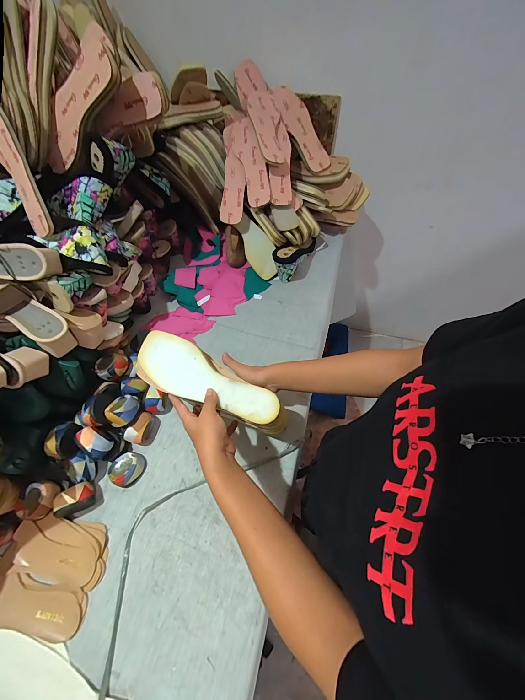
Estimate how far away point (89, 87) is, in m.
0.46
